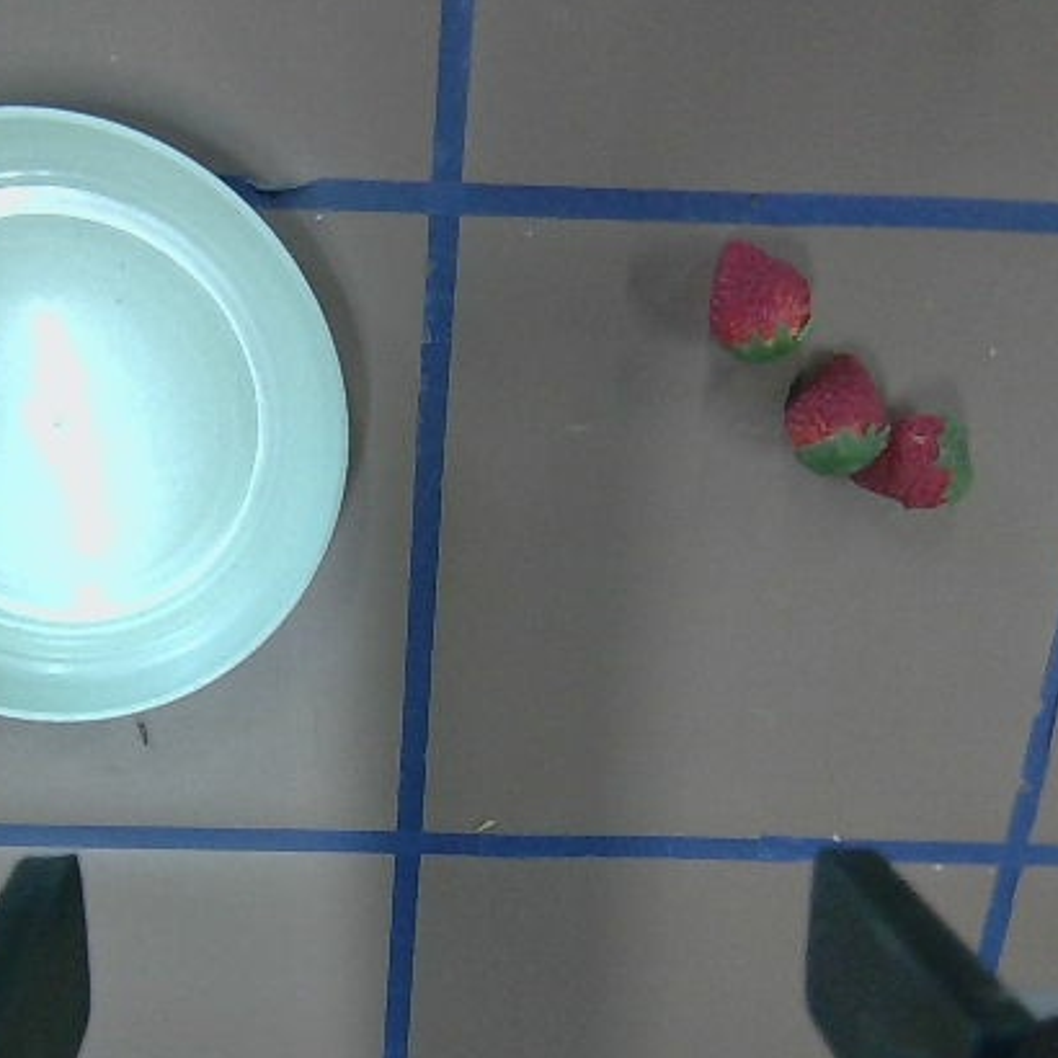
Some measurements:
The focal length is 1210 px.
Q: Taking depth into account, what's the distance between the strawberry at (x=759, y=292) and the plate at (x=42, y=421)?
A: ~0.235 m
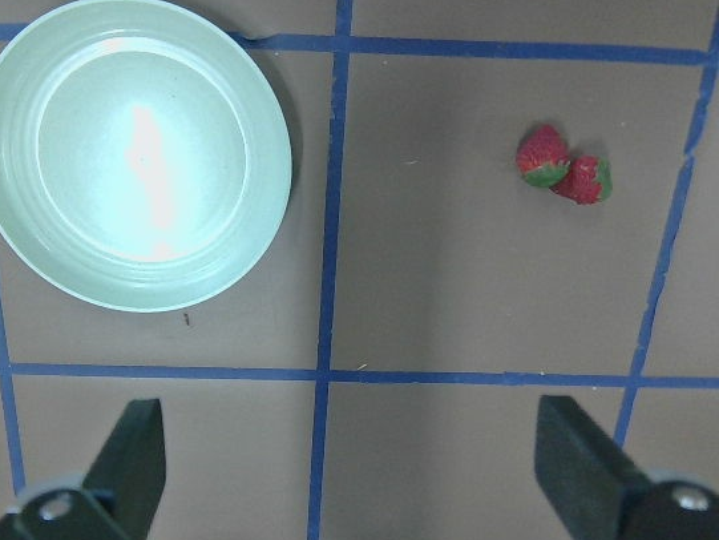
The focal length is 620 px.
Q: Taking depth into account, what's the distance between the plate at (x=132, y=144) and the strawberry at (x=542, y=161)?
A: ~0.261 m
